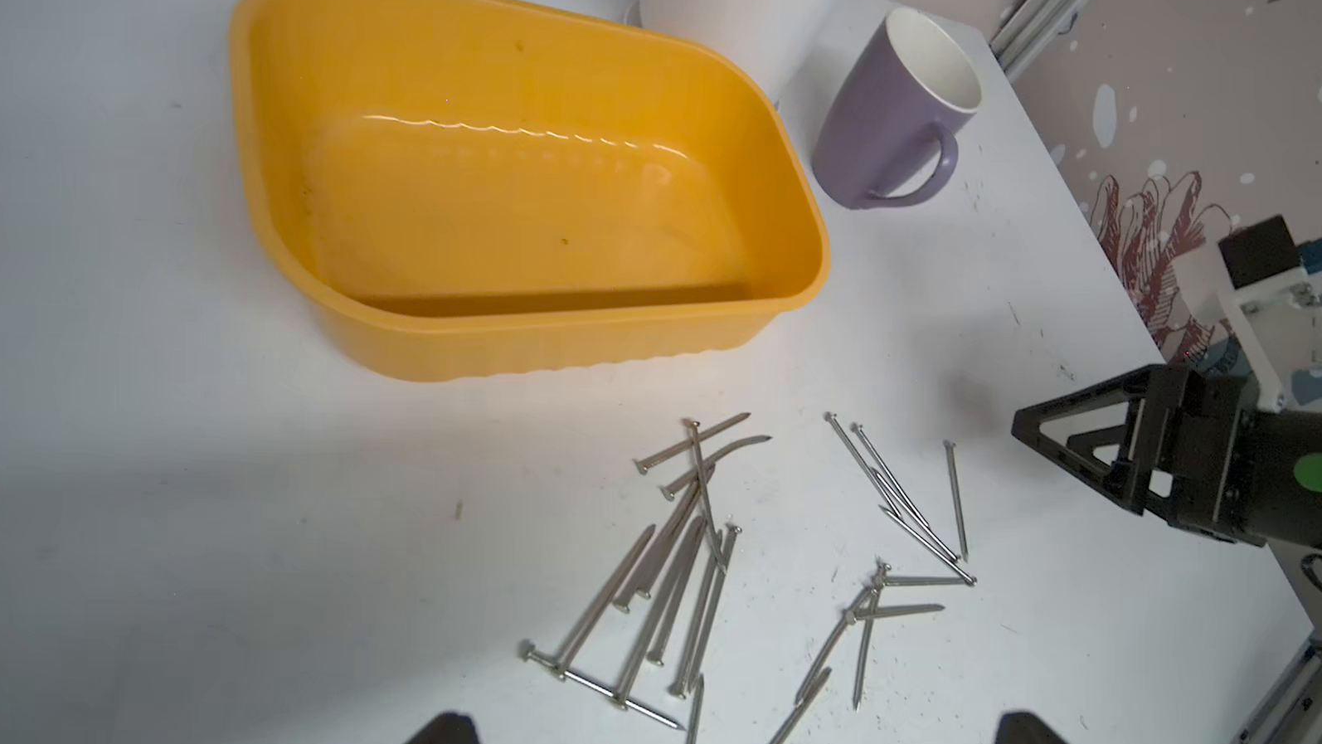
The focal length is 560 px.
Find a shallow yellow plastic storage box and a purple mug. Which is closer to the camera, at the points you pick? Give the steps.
Shallow yellow plastic storage box: pixel (527, 191), depth ~ 30.1 cm
Purple mug: pixel (909, 97), depth ~ 34.7 cm
Depths: 30.1 < 34.7
Closer to the camera: shallow yellow plastic storage box
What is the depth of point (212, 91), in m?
0.248
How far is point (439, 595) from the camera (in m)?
0.217
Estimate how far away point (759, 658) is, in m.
0.267
